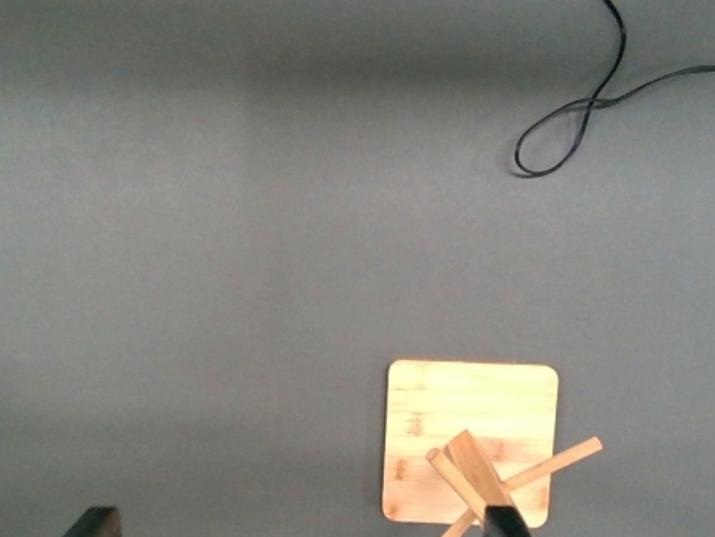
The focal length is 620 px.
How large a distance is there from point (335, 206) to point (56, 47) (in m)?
0.305

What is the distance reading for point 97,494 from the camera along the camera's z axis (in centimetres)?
59.8

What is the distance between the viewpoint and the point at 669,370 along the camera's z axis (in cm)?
59.1

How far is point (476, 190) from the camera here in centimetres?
58.6

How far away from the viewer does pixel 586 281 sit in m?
0.588

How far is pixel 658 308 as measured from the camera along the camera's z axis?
0.589 meters

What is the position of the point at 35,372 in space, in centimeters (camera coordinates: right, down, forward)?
(-32.2, 10.3, 59.5)

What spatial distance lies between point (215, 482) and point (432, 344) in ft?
0.835

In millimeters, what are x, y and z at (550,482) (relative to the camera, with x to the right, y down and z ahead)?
(188, 209, 595)

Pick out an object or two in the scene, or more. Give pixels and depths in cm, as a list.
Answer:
- wooden peg rack (473,450): 53.8 cm

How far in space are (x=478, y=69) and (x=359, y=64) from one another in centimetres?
11.0

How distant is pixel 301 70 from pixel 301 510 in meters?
0.424

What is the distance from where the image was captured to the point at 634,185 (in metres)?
0.585

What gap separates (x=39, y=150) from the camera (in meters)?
0.587

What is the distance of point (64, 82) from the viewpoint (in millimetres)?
585
